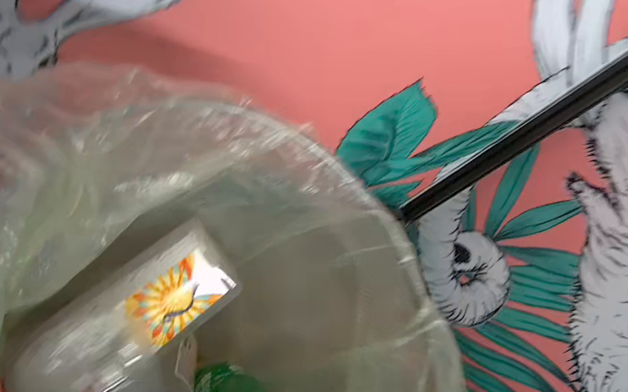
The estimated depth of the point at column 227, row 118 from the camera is 29 cm.
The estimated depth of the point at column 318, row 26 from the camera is 42 cm.
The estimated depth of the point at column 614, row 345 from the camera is 63 cm.
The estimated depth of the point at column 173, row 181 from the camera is 30 cm.
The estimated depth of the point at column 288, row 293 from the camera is 39 cm.
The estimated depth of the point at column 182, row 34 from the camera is 39 cm.
